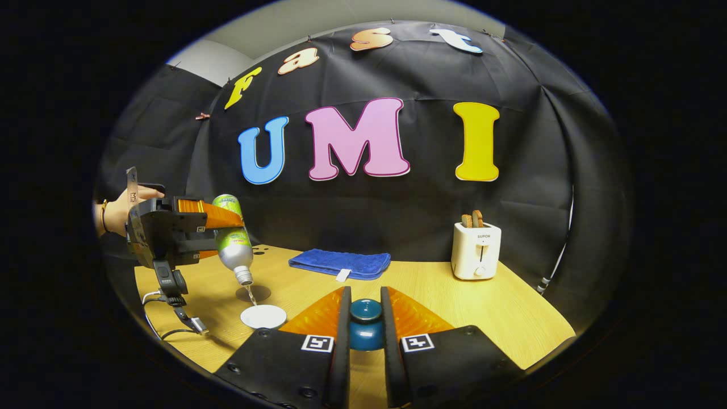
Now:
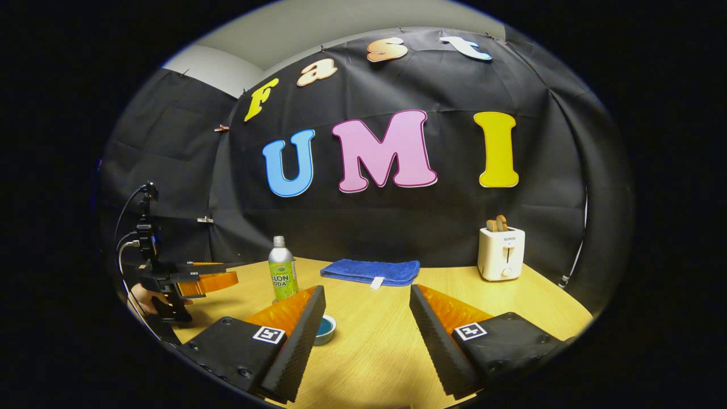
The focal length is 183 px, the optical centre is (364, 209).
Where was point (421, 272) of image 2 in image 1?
[392, 265]
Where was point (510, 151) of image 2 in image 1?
[491, 144]
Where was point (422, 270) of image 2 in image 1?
[393, 263]
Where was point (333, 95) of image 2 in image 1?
[311, 82]
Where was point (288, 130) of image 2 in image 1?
[263, 118]
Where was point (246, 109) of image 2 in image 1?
[228, 97]
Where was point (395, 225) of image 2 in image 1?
[364, 215]
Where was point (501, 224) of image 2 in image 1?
[476, 220]
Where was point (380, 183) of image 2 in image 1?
[351, 171]
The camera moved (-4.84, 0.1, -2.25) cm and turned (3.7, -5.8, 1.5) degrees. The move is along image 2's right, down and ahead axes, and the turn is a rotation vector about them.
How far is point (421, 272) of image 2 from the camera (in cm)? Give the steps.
Match in image 1: (392, 265)
Lens distortion: too large to triangulate
Estimated depth ≈ 64.3 cm
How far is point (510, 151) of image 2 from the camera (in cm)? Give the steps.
Match in image 1: (491, 144)
Lens distortion: too large to triangulate
Estimated depth ≈ 44.6 cm
